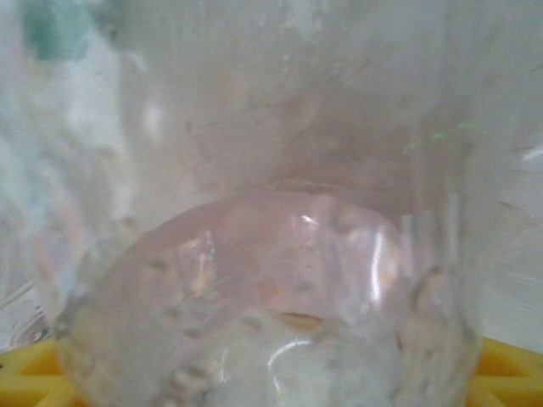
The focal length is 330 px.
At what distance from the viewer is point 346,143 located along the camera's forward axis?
99mm

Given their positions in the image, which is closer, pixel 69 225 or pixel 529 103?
pixel 529 103

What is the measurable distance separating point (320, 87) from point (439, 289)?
78 mm

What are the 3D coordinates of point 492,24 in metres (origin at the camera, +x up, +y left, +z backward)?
(0.040, -0.049, -0.073)

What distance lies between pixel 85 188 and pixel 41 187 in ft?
0.12

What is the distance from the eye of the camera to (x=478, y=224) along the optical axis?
0.10m

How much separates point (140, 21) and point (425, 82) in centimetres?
8.9

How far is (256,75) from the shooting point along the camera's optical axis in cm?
10.0

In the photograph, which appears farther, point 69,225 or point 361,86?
point 69,225

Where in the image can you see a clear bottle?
(271,220)

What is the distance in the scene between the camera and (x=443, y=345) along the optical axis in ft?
0.23

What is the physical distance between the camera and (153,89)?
4.69 inches

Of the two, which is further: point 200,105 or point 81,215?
point 81,215

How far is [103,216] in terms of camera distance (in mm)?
169

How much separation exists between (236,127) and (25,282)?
0.727 ft

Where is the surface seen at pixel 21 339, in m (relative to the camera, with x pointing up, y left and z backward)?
(-0.092, 0.168, -0.226)

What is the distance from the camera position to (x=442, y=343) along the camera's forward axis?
0.234 feet

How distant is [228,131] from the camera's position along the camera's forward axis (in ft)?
0.38
